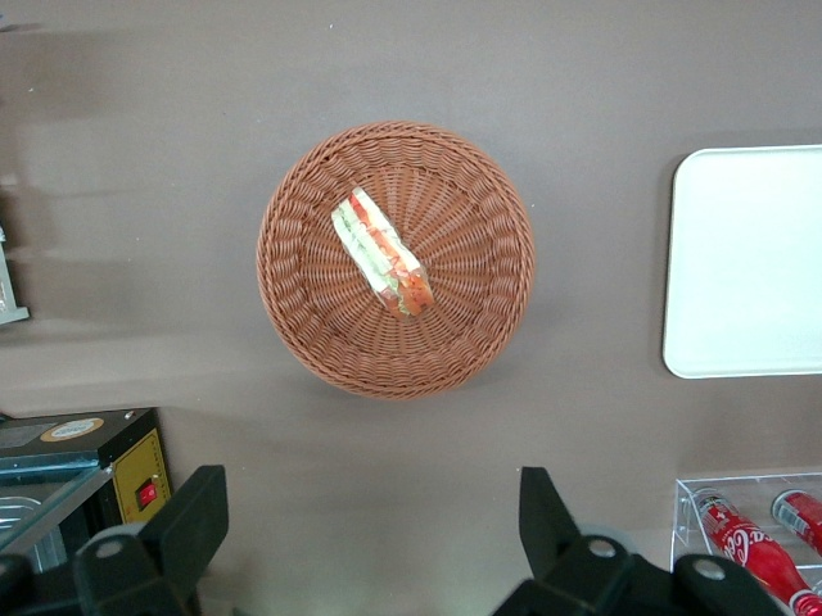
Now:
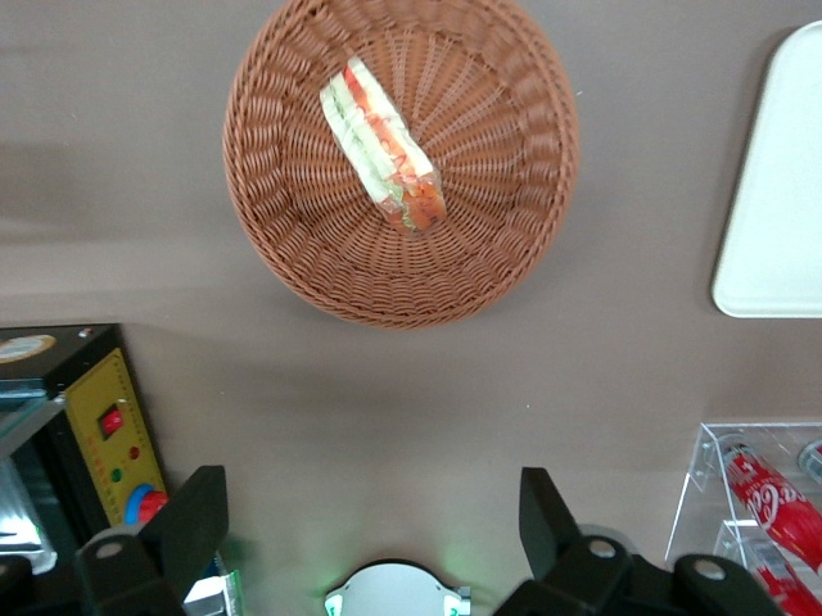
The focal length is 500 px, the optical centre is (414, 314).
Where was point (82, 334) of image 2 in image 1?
[127, 416]
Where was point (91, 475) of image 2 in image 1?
hidden
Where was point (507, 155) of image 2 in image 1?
[480, 255]
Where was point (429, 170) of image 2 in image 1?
[418, 266]
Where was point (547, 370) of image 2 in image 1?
[531, 434]
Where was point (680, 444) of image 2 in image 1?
[660, 501]
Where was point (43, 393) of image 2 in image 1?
[96, 463]
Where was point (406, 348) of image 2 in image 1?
[406, 420]
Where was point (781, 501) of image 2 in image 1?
[751, 542]
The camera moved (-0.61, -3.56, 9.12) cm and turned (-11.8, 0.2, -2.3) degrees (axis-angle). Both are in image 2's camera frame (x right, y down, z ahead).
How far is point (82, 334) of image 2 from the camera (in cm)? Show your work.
Same point in image 1: (127, 416)
Lens distortion: small
Without the rotation = (127, 416) rotated by (11.8, -0.2, 2.3) degrees = (128, 300)
Shift in x = 128 − 82 = 46 px
Pixels from centre = 128 − 414 = -286 px
Depth = (focal length × move right − pixels from centre × move ahead) ÷ shift = (500 × (-0.61) − (-286) × 9.12) ÷ 46 = (-305 − (-2608.32)) ÷ 46 = 2303.32 ÷ 46 = 50.1 cm
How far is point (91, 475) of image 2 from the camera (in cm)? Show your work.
Same point in image 1: hidden, so can't triangulate
Estimated depth ≈ 47.9 cm
